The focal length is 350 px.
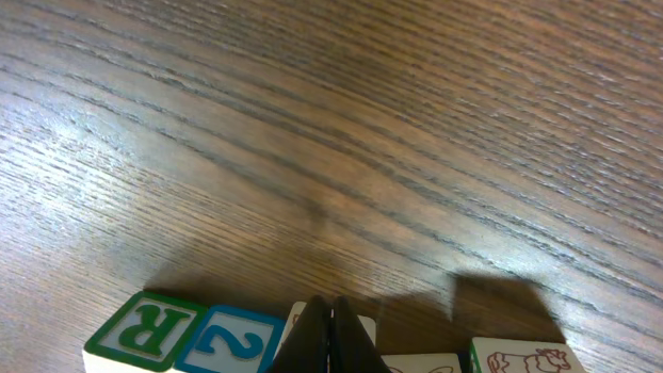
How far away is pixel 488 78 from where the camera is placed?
0.291ft

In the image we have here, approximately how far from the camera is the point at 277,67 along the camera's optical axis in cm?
9.5

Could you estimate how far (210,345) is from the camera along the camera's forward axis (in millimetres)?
111

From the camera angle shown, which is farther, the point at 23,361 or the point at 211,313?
the point at 23,361

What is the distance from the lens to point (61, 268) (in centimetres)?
13.6

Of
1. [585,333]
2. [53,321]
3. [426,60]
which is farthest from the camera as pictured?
[53,321]

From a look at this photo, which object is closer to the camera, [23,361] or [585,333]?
[585,333]

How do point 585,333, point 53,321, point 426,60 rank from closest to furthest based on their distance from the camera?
point 426,60 < point 585,333 < point 53,321

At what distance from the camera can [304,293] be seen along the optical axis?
12.3 cm

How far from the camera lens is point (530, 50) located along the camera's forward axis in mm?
85

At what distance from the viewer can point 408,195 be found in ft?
0.34

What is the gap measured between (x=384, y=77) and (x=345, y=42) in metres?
0.01

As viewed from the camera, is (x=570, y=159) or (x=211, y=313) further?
(x=211, y=313)

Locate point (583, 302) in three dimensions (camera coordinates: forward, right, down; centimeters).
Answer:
(10.8, 7.9, 3.6)

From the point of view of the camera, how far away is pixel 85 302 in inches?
5.57

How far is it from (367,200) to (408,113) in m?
0.03

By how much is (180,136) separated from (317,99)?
0.04 m

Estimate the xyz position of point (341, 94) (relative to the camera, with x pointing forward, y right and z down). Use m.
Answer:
(0.095, 0.003, -0.025)

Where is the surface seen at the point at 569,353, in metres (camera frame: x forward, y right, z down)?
(0.111, 0.077, 0.054)

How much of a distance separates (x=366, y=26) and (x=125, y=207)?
0.329 ft

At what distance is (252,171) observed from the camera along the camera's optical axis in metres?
0.11

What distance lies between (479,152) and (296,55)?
0.06 m

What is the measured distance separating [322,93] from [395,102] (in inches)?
0.80
